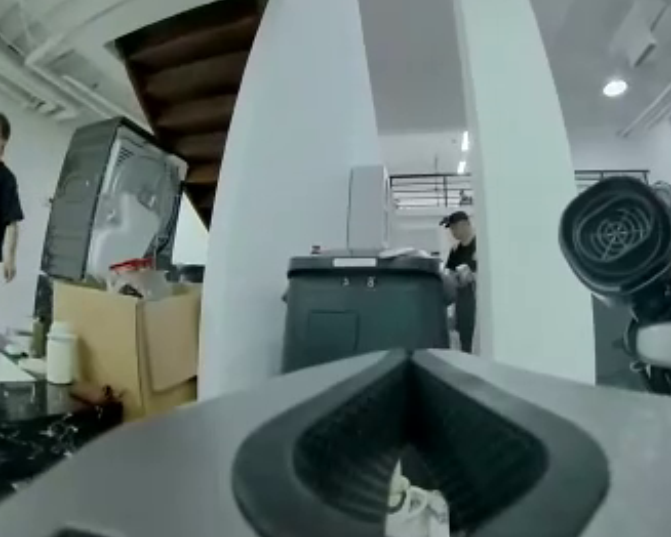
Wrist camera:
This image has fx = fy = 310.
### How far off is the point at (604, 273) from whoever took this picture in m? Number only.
0.14

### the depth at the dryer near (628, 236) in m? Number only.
0.13

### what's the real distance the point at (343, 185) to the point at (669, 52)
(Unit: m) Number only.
6.26

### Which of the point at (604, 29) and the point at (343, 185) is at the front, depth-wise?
point at (343, 185)

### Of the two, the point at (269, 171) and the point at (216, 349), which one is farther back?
point at (269, 171)

